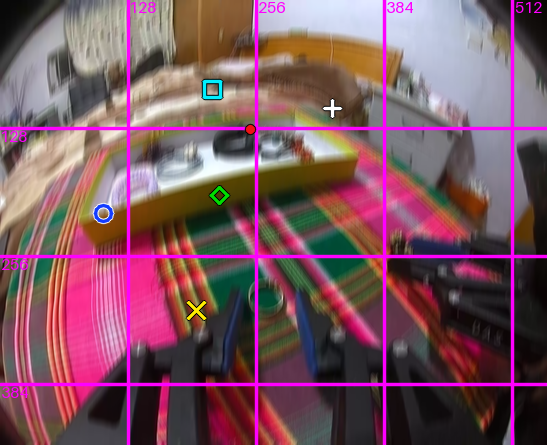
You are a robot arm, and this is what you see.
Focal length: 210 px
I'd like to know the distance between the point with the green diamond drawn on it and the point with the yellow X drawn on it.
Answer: 9.3 cm
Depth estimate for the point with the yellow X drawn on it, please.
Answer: 12.0 cm
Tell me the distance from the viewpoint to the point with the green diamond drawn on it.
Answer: 16.7 cm
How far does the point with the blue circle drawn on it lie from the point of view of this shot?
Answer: 12.4 cm
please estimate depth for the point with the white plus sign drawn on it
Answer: 63.7 cm
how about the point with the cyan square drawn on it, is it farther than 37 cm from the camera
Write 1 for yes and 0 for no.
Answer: 1
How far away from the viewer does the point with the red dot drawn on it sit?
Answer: 24.9 cm
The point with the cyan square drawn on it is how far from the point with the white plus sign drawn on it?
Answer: 53.0 cm
